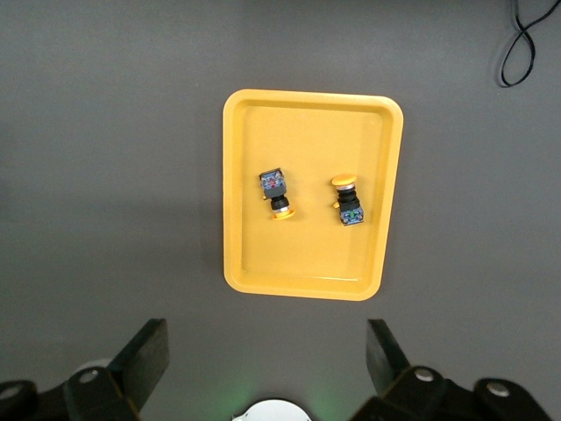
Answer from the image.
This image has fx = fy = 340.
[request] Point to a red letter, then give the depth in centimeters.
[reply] Not visible
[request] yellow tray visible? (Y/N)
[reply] Y
